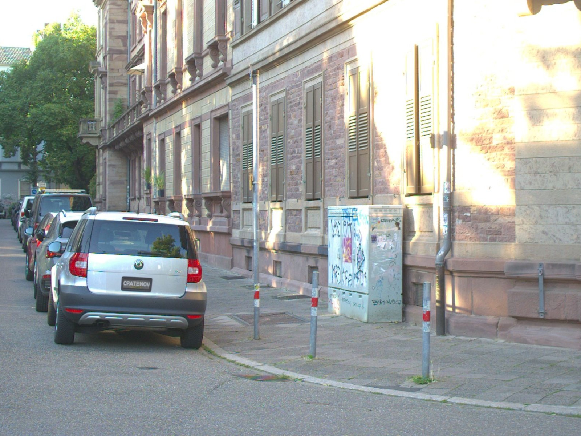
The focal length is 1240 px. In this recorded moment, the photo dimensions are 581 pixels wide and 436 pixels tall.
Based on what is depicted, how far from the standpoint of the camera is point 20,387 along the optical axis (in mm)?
11159

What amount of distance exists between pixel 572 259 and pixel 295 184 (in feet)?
34.8

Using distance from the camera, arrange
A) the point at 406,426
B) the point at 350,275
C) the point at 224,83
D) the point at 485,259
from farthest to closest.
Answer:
1. the point at 224,83
2. the point at 350,275
3. the point at 485,259
4. the point at 406,426

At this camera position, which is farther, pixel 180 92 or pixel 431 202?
pixel 180 92

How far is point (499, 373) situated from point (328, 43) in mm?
10310

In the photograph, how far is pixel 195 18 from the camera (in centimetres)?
3642

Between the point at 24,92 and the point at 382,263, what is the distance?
209ft

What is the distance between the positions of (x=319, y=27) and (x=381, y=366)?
34.5ft

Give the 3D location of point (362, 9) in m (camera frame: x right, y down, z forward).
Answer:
(1.12, -3.21, 19.24)

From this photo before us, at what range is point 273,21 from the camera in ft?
84.8

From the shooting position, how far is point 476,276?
15313mm

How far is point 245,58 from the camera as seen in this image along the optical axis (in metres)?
29.1

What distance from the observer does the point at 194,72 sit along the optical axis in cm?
3634

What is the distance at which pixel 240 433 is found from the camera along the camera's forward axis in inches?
343

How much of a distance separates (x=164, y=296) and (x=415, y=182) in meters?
4.46

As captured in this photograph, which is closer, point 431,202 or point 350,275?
point 431,202

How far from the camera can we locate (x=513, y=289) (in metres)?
15.0

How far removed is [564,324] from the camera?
563 inches

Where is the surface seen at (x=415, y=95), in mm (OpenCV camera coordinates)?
(1719, -1667, 17093)

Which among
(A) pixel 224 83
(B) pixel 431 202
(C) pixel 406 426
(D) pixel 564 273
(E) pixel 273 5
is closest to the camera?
(C) pixel 406 426

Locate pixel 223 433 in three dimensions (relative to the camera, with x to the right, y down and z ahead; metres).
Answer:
(-0.47, 1.50, 8.70)

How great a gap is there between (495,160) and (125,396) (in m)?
6.31

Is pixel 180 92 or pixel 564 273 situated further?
pixel 180 92
